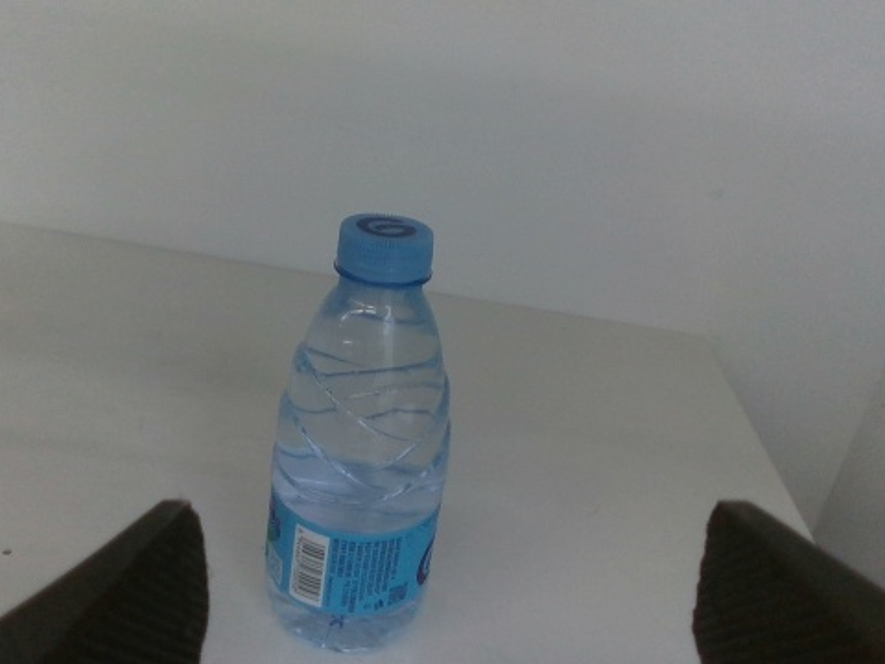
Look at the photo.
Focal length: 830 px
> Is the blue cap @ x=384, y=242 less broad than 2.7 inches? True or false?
true
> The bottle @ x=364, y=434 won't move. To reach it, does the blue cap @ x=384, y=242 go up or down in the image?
down
